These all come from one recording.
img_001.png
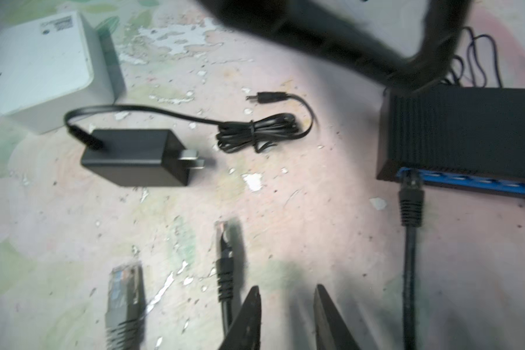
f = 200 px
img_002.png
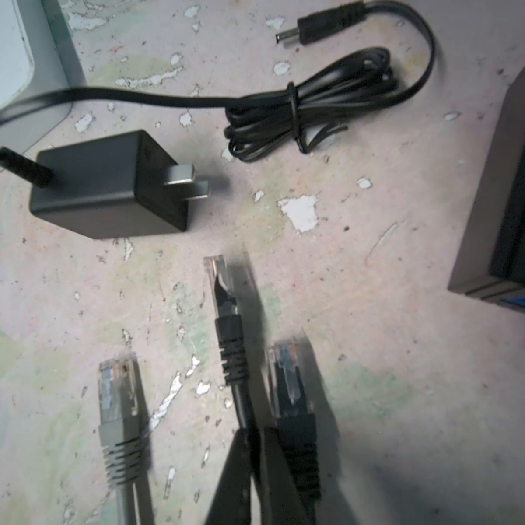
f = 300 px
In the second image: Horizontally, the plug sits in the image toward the left.
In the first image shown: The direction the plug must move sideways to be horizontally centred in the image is right.
